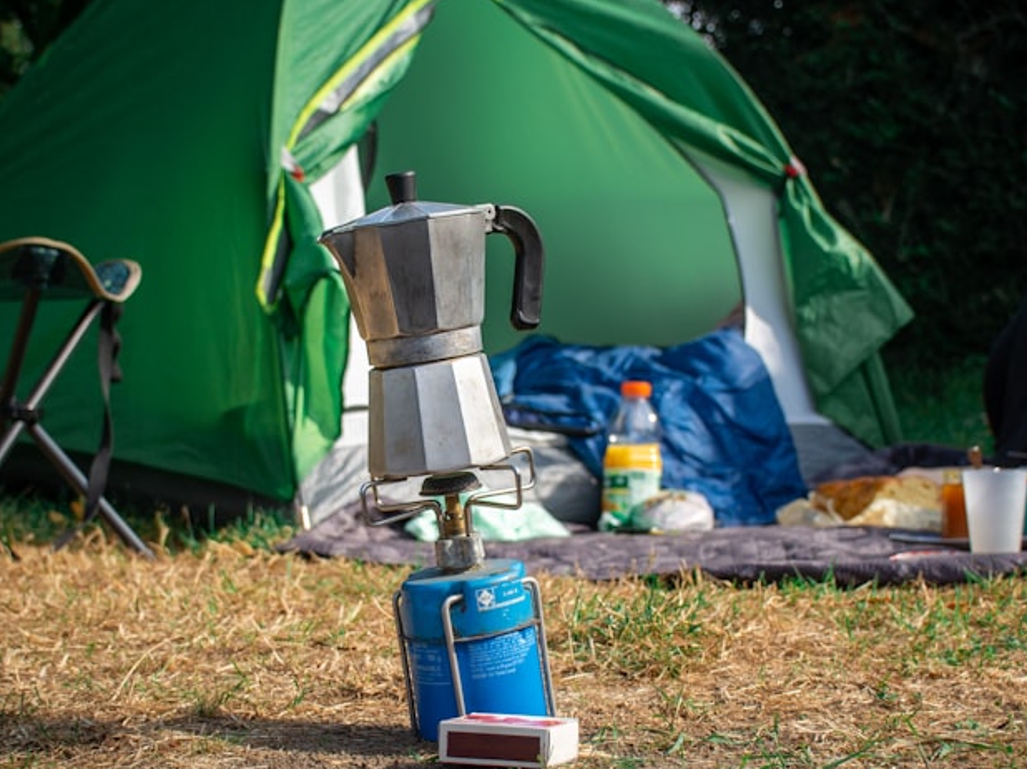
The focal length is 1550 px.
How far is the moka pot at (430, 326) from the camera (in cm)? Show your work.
Opposite edges: (411, 172), (411, 477)
Physical size ≈ 33.4 cm
Size in the image = 477 - 172 = 305 px
Distance = focal length × physical size / size in the image = 1550 × 33.4 / 305 = 169.7 cm
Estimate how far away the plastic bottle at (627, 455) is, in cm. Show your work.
Opposite edges: (633, 380), (626, 527)
Physical size ≈ 32.4 cm
Size in the image = √((633 - 626)² + (527 - 380)²) = 147 px
Distance = focal length × physical size / size in the image = 1550 × 32.4 / 147 = 341.6 cm
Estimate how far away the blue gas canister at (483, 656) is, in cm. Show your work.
Opposite edges: (410, 574), (436, 741)
Physical size ≈ 18.4 cm
Size in the image = √((436 - 410)² + (741 - 574)²) = 169 px
Distance = focal length × physical size / size in the image = 1550 × 18.4 / 169 = 168.8 cm
